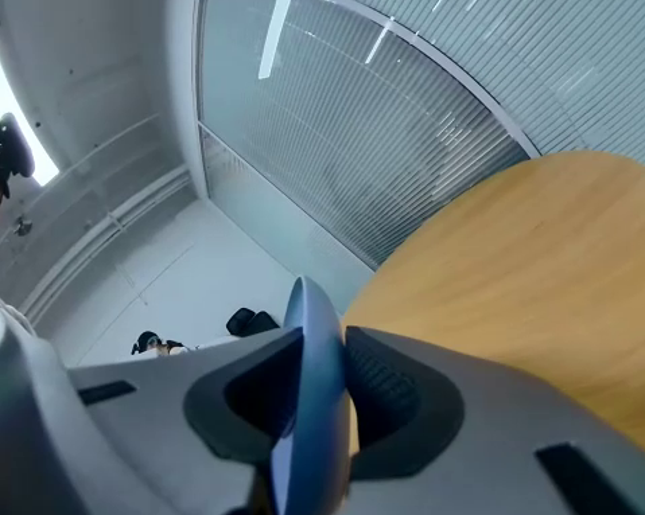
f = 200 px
<question>Guess how far point column 178, row 149 is from the lens.</question>
<answer>1.83 m</answer>
<question>Guess how far point column 175, row 319 is from the lens.</question>
<answer>2.00 m</answer>
<question>Guess how far point column 177, row 233 is from the lens.</question>
<answer>2.25 m</answer>
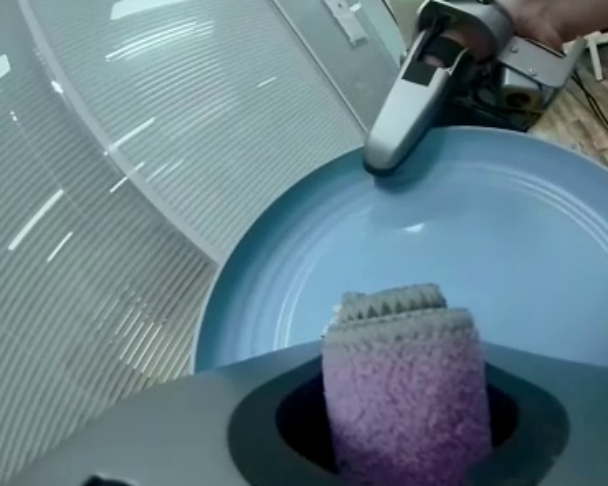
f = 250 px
<question>Guess how far point column 569, row 134 is from the lens.</question>
<answer>0.94 m</answer>
<question>Guess how far point column 582, row 123 is from the lens.</question>
<answer>0.88 m</answer>
<question>Guess how far point column 232, row 171 is from the lens.</question>
<answer>0.89 m</answer>
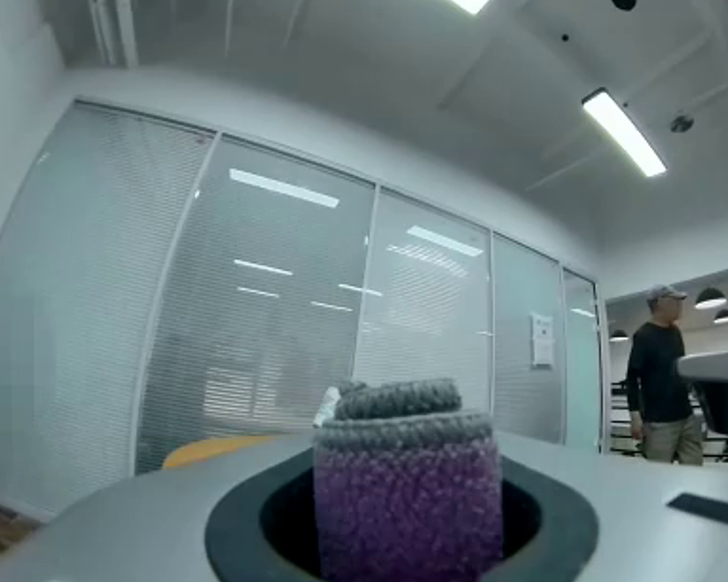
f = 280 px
<question>Guess how far point column 226, row 220 is from the lens.</question>
<answer>1.52 m</answer>
<question>Guess how far point column 581, row 442 is from the lens.</question>
<answer>2.29 m</answer>
<question>Guess how far point column 577, row 308 is from the lens.</question>
<answer>2.68 m</answer>
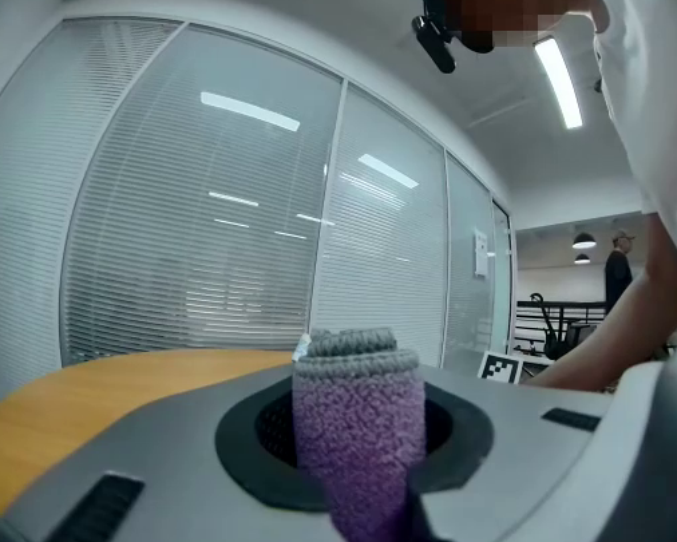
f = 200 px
<question>Guess how far point column 491, row 303 is from the lens.</question>
<answer>1.92 m</answer>
<question>Guess how far point column 526, row 202 is from the lens.</question>
<answer>2.35 m</answer>
<question>Guess how far point column 510, row 246 is from the lens.</question>
<answer>2.46 m</answer>
